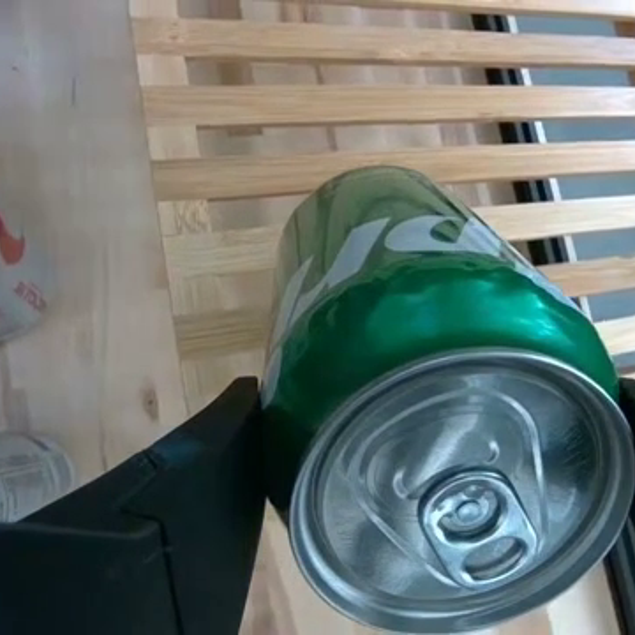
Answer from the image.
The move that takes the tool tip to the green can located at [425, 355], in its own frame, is 8 mm left, 24 mm up and 26 mm back.
